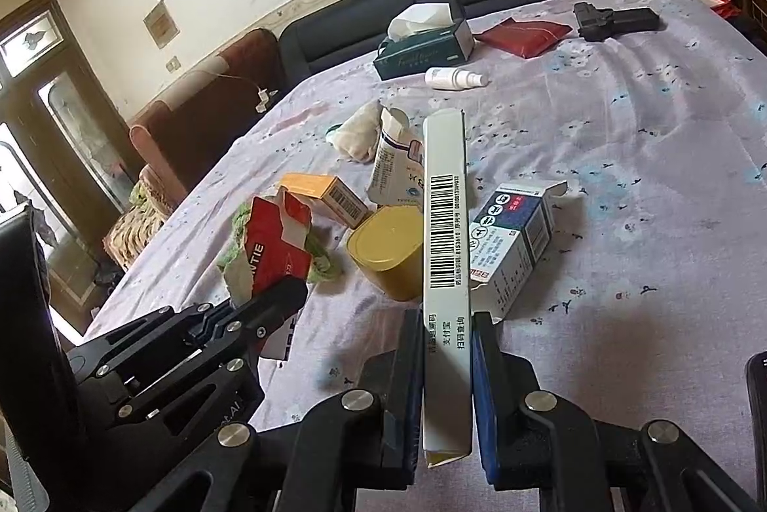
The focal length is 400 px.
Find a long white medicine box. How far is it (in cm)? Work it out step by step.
Pixel: (447, 237)
Opposite edges: (423, 288), (470, 288)
Size in pixels = 470 − 423 = 47 px
Real size ≈ 1.4 cm
Distance from the camera = focal length × real size / size in pixels = 400 × 1.4 / 47 = 11.9 cm
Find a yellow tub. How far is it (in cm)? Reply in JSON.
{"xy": [386, 250], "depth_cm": 25.8}
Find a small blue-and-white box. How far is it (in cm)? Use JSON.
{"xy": [514, 244], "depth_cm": 21.7}
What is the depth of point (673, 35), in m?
0.398
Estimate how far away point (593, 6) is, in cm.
52.1
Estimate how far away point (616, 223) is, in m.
0.239
